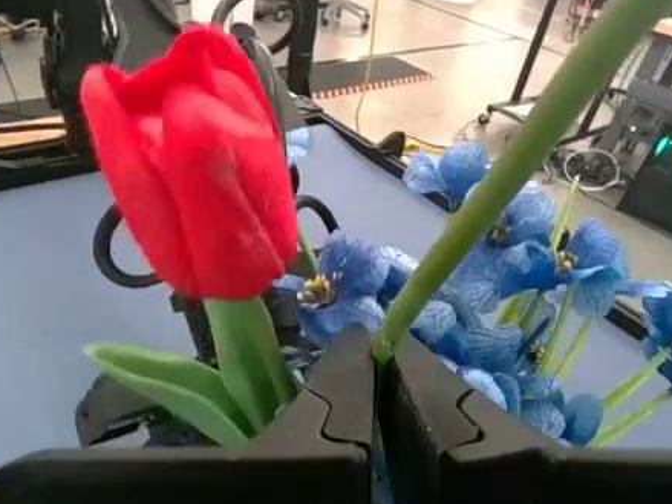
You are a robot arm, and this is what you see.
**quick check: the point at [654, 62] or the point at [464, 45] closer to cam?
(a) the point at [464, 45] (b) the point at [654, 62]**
(b)

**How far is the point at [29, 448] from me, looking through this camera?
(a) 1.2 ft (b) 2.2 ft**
(a)

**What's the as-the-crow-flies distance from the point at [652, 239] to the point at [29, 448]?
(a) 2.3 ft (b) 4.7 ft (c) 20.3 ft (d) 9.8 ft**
(d)

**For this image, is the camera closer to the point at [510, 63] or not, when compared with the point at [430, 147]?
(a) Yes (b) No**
(b)

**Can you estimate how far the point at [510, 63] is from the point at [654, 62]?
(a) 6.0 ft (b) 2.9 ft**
(a)

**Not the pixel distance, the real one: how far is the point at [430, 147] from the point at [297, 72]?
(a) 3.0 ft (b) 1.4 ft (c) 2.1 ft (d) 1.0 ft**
(a)

